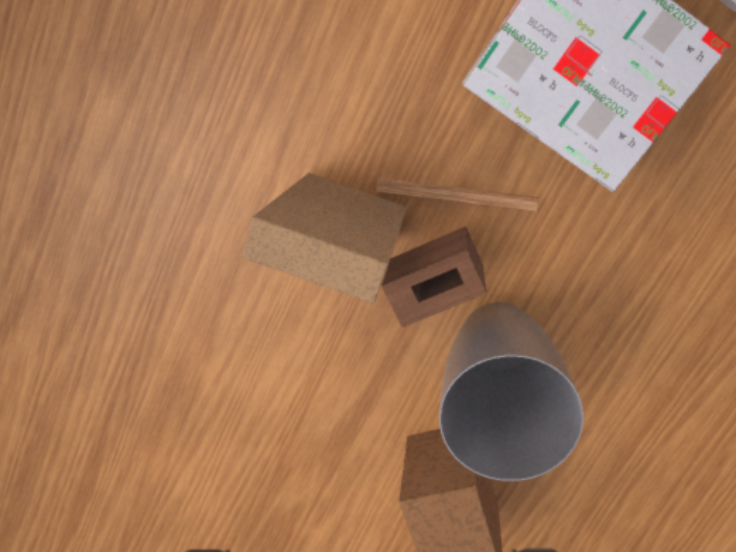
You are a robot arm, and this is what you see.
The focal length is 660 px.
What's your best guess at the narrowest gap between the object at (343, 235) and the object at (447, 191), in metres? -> 0.005 m
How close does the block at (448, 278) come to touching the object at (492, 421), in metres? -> 0.020 m
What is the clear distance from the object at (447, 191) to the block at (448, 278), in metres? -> 0.020 m
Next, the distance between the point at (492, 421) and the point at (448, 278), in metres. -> 0.111 m
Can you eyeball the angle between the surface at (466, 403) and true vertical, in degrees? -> 7°
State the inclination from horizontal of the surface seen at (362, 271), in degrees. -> 0°
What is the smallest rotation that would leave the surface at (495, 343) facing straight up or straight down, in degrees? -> 88°
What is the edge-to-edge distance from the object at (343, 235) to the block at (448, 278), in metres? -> 0.014 m
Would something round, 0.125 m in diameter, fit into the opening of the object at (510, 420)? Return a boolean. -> false
